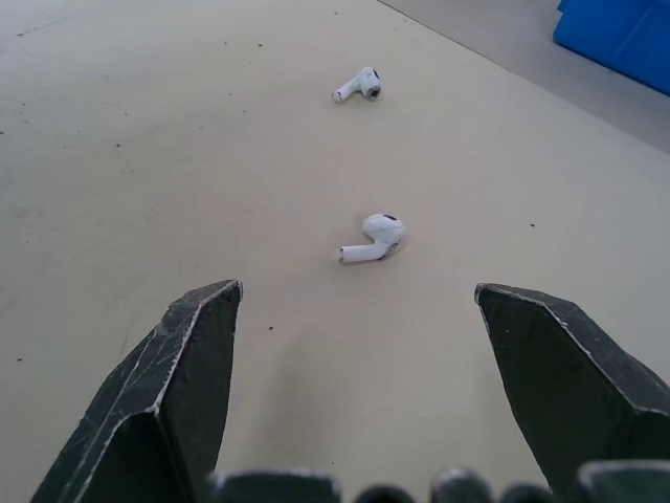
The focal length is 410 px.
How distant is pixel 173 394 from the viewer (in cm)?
6.2

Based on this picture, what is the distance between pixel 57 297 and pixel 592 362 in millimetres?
147

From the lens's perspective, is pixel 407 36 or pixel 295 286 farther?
pixel 407 36

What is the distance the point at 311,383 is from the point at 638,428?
8.5 centimetres

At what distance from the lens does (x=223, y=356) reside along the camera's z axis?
3.44 inches

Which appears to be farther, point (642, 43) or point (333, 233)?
point (642, 43)

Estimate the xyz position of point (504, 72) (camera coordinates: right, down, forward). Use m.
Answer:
(0.111, -0.120, 0.271)

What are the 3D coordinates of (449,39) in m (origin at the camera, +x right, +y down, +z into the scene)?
(0.080, -0.151, 0.288)

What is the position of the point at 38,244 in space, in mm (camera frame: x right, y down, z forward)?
(-104, -3, 141)

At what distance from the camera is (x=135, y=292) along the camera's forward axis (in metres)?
0.135

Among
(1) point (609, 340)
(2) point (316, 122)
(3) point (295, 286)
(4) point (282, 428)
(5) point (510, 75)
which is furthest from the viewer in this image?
(5) point (510, 75)

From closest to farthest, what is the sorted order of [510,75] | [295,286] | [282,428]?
[282,428] < [295,286] < [510,75]

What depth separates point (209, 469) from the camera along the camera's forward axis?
0.072m

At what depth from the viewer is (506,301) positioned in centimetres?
8.9

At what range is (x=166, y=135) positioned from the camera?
7.20 inches

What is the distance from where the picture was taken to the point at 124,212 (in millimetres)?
155

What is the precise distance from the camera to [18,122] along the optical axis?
174 millimetres

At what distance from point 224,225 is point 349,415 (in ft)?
0.274

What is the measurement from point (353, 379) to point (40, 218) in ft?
0.415

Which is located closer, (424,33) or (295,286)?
(295,286)

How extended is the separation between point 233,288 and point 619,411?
0.079 m

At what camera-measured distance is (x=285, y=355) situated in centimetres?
12.8

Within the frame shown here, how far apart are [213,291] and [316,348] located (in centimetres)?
5.4
